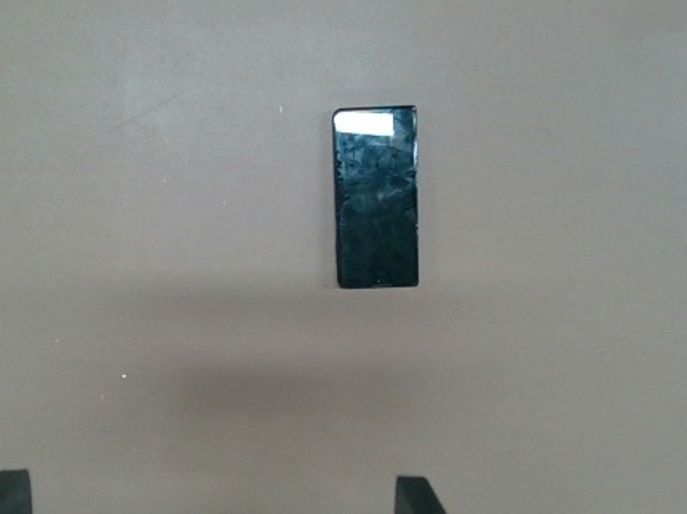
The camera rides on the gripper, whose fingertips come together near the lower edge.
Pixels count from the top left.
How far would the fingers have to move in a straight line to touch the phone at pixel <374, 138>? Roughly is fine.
0.42 m
